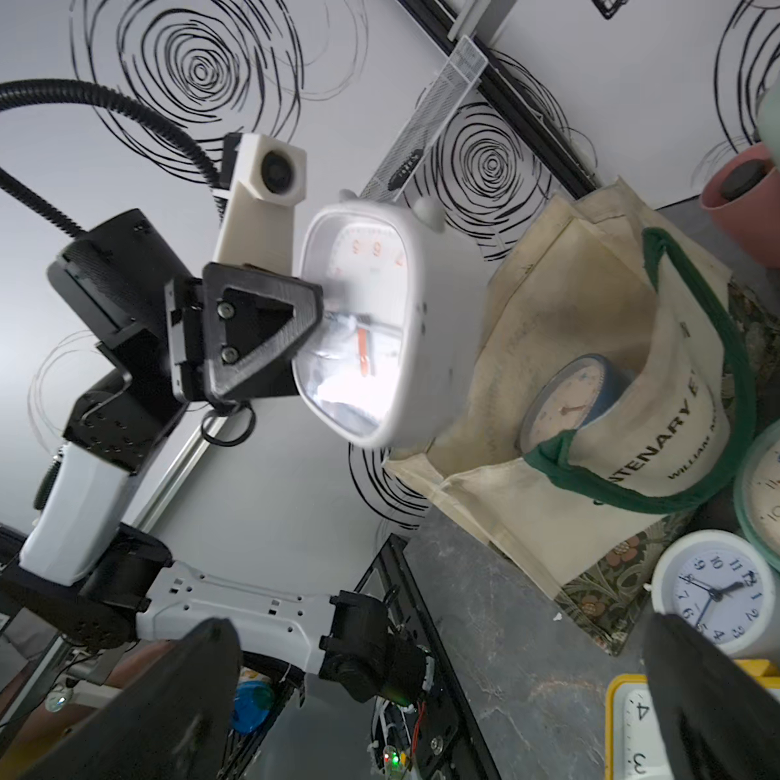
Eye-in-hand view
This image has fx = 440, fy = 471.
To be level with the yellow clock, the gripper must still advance 11.6 centimeters.
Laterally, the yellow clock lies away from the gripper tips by 13.7 centimeters to the right.
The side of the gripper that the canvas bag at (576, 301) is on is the right.
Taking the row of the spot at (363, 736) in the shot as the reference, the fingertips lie above it.
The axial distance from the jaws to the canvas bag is 41.9 centimeters.
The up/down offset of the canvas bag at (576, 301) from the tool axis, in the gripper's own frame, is 5.0 centimeters down.
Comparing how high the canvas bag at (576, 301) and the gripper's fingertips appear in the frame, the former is higher.
